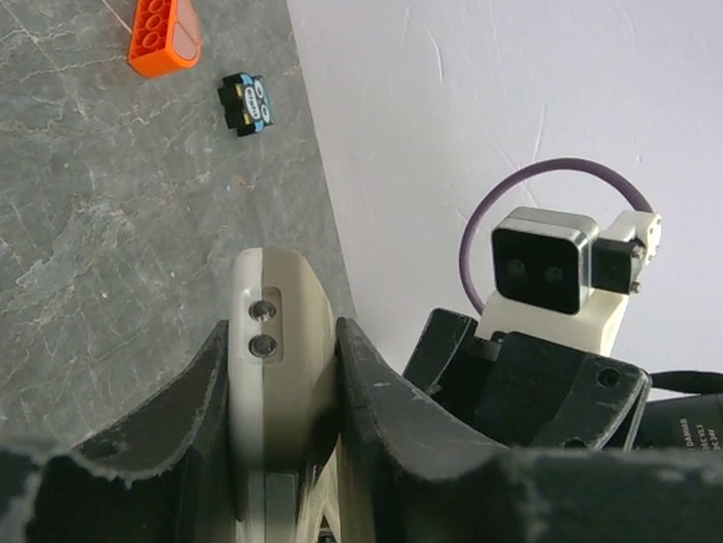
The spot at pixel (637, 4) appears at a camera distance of 26.4 inches.
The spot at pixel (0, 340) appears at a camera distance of 9.8 inches.
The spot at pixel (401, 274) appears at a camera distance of 31.6 inches.
